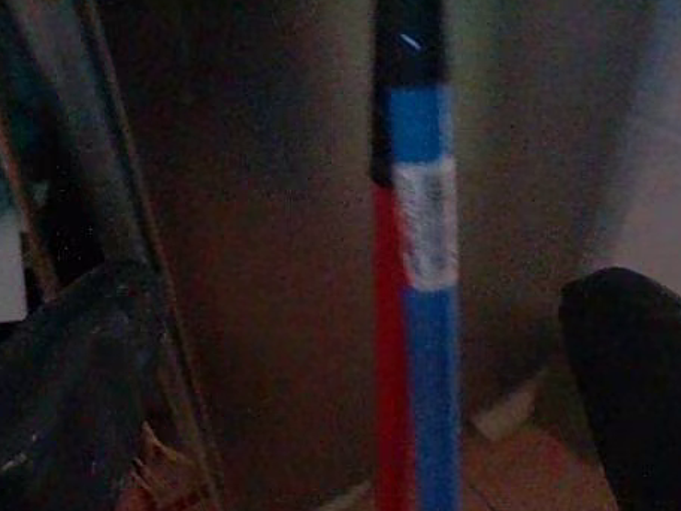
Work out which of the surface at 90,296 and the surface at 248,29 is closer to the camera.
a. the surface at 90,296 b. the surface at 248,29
a

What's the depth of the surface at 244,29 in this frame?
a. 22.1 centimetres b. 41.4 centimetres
b

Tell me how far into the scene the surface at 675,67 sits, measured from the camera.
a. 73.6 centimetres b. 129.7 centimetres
a

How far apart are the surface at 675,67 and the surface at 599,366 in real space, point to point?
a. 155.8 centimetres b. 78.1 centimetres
b

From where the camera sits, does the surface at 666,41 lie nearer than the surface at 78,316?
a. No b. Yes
a

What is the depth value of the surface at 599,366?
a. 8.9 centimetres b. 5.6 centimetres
a

